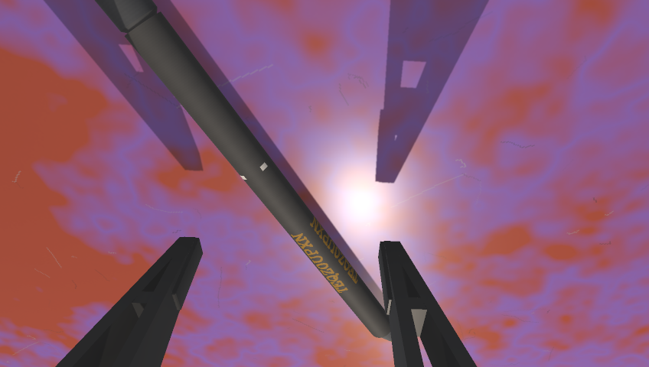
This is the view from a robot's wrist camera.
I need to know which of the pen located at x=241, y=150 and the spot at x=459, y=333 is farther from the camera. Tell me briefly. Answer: The spot at x=459, y=333, by depth.
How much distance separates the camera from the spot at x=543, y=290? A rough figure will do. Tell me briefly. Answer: About 129 millimeters from the camera.
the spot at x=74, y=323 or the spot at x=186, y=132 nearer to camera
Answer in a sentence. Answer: The spot at x=186, y=132 is nearer.
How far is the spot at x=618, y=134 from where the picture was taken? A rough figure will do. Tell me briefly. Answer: Approximately 93 millimeters.
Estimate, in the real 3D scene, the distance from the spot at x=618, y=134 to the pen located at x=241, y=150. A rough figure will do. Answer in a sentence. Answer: I get 92 millimeters.
